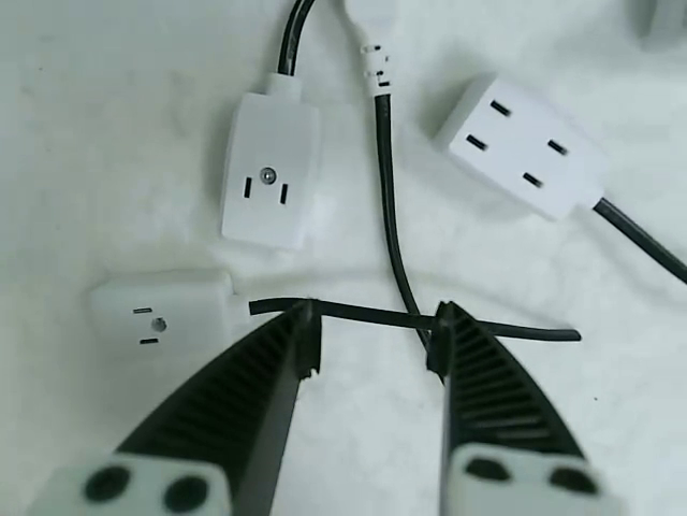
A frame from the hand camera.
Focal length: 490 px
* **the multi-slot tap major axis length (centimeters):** 5.7
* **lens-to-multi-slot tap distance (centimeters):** 15.2
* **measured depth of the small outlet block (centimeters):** 17.5
